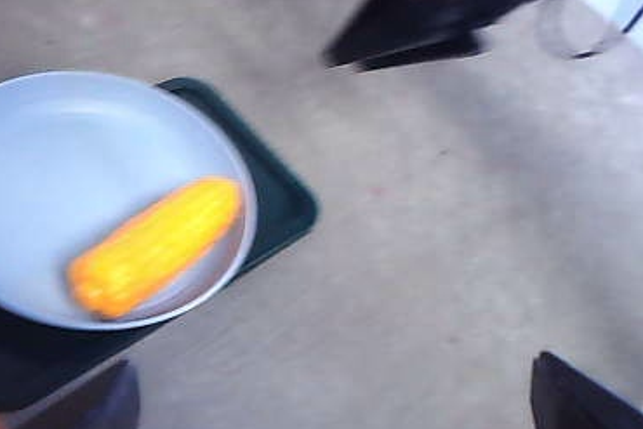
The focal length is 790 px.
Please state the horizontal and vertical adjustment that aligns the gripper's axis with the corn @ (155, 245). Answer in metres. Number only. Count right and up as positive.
(-0.117, -0.139)
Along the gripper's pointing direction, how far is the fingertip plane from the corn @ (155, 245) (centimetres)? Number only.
35.3
